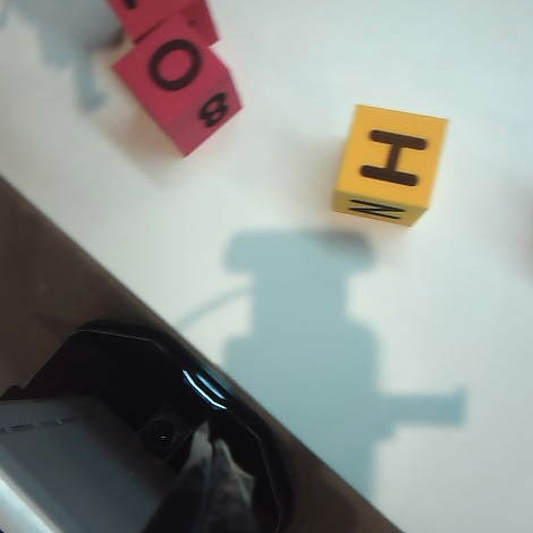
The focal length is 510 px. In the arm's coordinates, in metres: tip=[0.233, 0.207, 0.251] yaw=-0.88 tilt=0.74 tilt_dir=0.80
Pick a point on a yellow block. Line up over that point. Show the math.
Yellow block: pixel (390, 163)
Where the gripper would land: (287, 387)
Gap right in the picture ≈ 0.058 m
Gap up in the picture ≈ 0.120 m
Picture right, in the arm's axes = (cos(yaw), sin(yaw)) = (cos(-0.88), sin(-0.88)) = (0.637, -0.771)
Picture up, in the arm's axes = (-sin(yaw), cos(yaw)) = (0.771, 0.637)
Move = gap right × picture right + gap up × picture up = 0.058 × (0.637, -0.771) + 0.120 × (0.771, 0.637) = (0.129, 0.032) m
New position = tip + move = (0.233, 0.207) + (0.129, 0.032) = (0.362, 0.239) m
Length of the move = √(0.129² + 0.032²) = 0.133 m
Already lined up (within 0.02 m)? 0.133 ≥ 0.02, so no
